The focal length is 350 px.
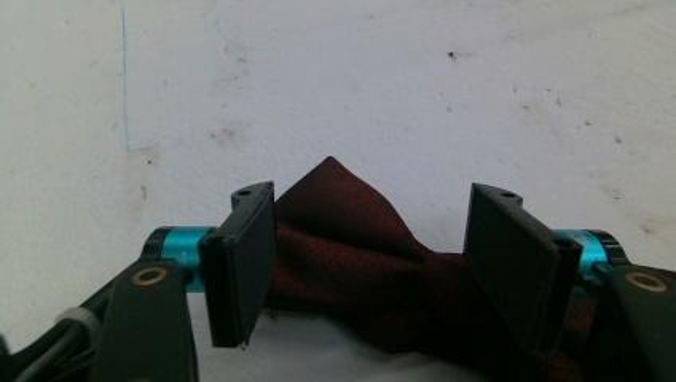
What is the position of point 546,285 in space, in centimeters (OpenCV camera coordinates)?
(4.1, 1.9, 6.8)

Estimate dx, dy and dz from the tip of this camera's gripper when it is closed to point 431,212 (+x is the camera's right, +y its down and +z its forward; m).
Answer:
(0.027, 0.001, 0.022)

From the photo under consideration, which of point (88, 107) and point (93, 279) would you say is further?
point (88, 107)

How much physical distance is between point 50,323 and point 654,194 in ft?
0.747

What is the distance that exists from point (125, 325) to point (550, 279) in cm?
7.6

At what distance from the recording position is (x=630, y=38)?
0.199 m

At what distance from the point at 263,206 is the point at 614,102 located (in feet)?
0.599

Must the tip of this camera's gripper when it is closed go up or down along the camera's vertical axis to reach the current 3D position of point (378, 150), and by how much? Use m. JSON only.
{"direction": "up", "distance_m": 0.025}

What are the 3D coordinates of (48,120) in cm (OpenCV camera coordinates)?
(-13.9, -3.4, 16.5)

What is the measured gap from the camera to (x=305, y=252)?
9.7cm

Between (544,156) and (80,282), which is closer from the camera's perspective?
(80,282)

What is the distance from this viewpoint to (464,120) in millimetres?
163

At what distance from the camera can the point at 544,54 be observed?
0.629ft

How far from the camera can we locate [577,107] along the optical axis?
168 millimetres

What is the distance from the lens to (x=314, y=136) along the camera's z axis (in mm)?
158

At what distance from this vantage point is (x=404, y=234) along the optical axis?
99mm

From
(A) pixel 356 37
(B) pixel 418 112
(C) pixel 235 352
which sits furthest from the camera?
(A) pixel 356 37

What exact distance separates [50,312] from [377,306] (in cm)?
10.9

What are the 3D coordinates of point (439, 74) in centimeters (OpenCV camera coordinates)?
(5.3, -6.2, 18.2)

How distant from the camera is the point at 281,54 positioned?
19.3 cm

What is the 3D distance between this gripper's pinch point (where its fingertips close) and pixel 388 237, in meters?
0.017

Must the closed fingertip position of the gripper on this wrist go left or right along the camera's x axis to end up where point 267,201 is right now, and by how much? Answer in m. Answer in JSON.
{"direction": "left", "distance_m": 0.028}

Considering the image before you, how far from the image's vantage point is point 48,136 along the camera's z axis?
0.159 meters

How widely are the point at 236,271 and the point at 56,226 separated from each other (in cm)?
11.0

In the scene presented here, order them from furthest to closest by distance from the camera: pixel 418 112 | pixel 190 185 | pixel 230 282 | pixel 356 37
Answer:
pixel 356 37
pixel 418 112
pixel 190 185
pixel 230 282

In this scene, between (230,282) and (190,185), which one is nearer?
(230,282)

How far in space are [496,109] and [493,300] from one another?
113 millimetres
